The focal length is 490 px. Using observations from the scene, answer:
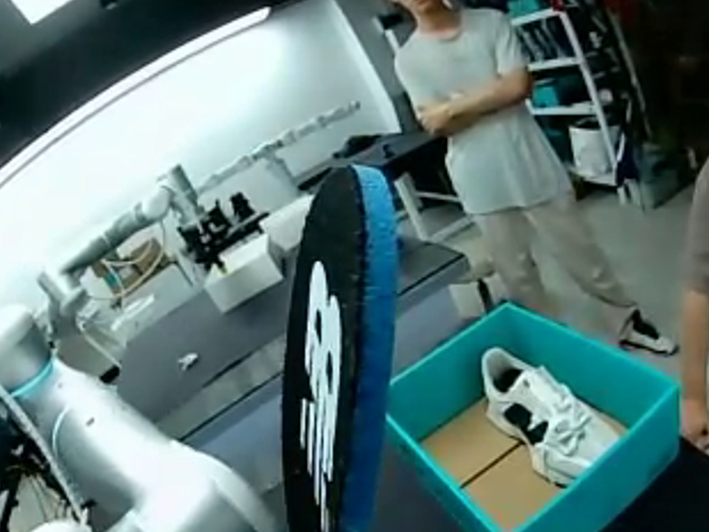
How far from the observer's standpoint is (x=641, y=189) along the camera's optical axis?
284.5cm

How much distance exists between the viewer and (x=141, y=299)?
4.163 m

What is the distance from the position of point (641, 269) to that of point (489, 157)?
55.42 inches

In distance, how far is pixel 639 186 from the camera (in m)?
2.868

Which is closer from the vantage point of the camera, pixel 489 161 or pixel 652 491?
pixel 652 491

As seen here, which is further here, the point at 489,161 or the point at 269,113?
the point at 269,113

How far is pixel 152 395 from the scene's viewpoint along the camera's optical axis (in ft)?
5.229

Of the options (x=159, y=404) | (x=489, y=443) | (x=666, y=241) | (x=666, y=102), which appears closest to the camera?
(x=489, y=443)

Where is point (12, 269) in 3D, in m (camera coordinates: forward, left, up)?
(3.920, 3.333, 0.184)

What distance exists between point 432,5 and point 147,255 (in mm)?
3625

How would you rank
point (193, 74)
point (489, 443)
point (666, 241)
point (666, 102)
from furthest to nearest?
point (193, 74) > point (666, 102) > point (666, 241) > point (489, 443)

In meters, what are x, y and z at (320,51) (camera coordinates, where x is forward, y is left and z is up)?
(4.805, 0.339, 2.328)

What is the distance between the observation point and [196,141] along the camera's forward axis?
4.477m

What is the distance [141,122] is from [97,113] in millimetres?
461

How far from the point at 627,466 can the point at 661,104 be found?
3.410 meters

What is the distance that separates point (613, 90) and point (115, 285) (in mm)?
4318

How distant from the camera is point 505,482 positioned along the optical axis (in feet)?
2.070

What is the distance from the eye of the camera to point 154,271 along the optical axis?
4272mm

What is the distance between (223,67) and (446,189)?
97.98 inches

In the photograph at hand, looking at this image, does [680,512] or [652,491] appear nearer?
[680,512]

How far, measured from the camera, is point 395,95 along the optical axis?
191.84 inches

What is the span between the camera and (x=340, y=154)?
4.791 metres

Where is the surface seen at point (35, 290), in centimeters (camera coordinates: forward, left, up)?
(403.1, 312.2, -5.1)
